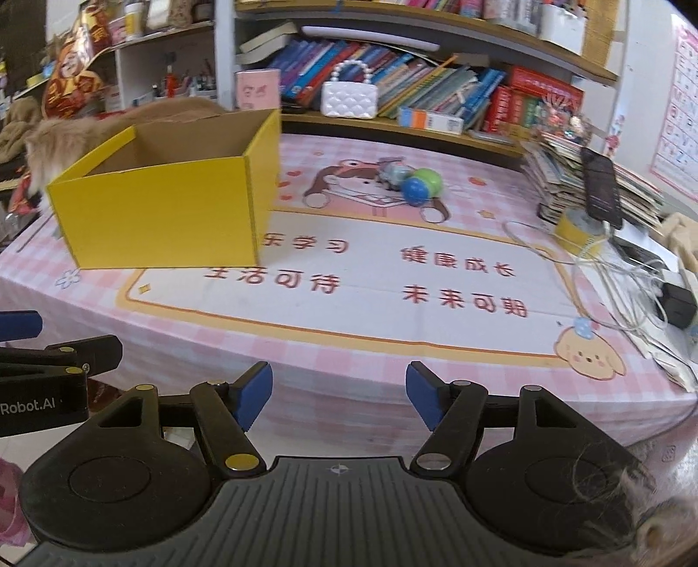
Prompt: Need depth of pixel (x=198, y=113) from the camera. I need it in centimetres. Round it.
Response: 52 cm

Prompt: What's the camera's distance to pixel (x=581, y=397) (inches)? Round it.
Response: 9 in

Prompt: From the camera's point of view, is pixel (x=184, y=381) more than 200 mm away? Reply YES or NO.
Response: YES

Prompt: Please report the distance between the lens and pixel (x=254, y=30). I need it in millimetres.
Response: 610 mm

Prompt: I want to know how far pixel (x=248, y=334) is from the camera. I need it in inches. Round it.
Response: 10 in

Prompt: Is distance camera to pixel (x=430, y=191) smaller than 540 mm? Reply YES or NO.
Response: YES

